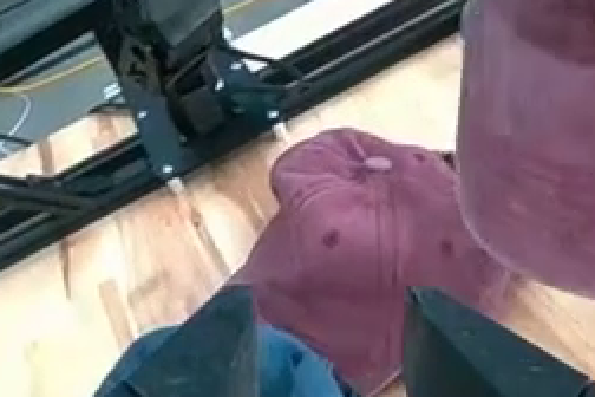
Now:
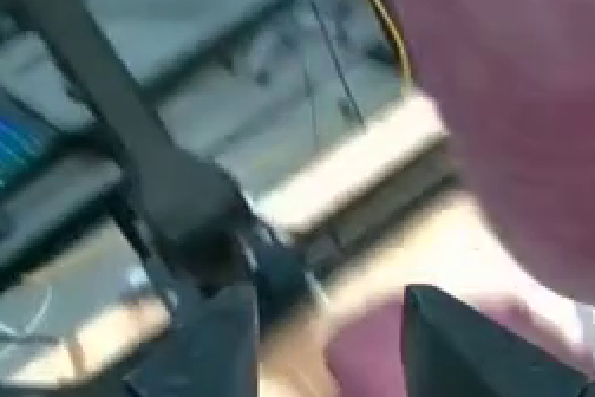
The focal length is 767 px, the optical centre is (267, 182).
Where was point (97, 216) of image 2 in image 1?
[81, 30]
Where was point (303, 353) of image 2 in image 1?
[256, 181]
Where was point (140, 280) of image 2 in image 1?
[114, 93]
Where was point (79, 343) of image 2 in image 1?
[50, 147]
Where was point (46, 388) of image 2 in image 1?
[17, 179]
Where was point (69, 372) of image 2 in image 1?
[38, 170]
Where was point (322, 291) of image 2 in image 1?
[284, 131]
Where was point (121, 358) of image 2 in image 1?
[89, 164]
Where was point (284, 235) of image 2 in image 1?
[257, 74]
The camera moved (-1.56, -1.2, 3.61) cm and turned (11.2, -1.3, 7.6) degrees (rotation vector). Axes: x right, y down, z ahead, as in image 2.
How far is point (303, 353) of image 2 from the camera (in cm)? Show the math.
Match in image 1: (256, 181)
Lens distortion: small
Corrected for the turn = (256, 181) rotated by (-11.2, 1.3, -7.6) degrees = (283, 333)
Parallax in x = 283 − 303 = -20 px
Pixels from centre = 283 − 267 = 16 px
Depth = (focal length × move right − pixels from centre × move ahead) ÷ parallax = (767 × (-1.56) − 16 × 3.61) ÷ (-20) = (-1196.52 − 57.76) ÷ (-20) = -1254.28 ÷ (-20) = 62.7 cm
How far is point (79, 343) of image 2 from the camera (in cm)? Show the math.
Match in image 1: (50, 147)
Lens distortion: small
Corrected for the turn = (50, 147) rotated by (-11.2, 1.3, -7.6) degrees = (73, 325)
Parallax in y = 325 − 343 = -18 px
Pixels from centre = 325 − 182 = 143 px
Depth = (focal length × move down − pixels from centre × move ahead) ÷ parallax = (767 × (-1.2) − 143 × 3.61) ÷ (-18) = (-920.4 − 516.23) ÷ (-18) = -1436.63 ÷ (-18) = 79.8 cm
